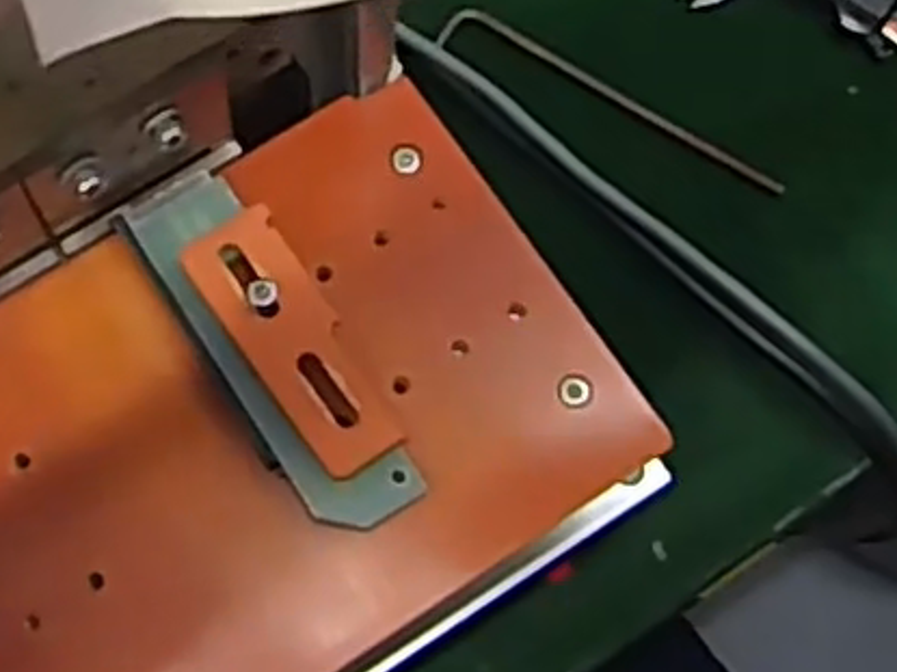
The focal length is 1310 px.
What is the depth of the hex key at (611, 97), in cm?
50.6
